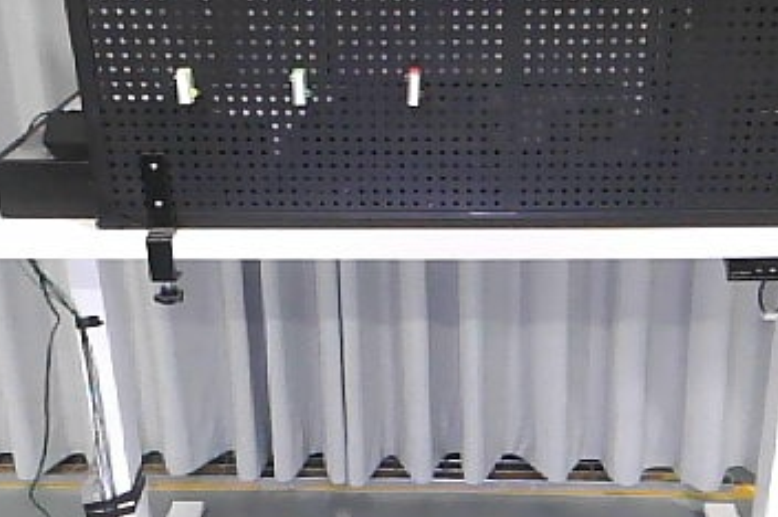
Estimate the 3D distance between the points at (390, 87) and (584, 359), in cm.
106.4
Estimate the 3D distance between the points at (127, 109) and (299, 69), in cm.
20.8
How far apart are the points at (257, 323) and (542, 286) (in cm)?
55.2
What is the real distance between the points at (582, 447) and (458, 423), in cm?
25.8
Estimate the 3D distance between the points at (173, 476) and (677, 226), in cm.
140.3
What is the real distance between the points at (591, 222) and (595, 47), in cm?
20.2
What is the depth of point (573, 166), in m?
1.257
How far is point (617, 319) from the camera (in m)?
2.074
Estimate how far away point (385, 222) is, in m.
1.286
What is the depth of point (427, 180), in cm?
125.1
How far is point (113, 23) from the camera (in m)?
1.183
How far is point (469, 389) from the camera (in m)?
2.142
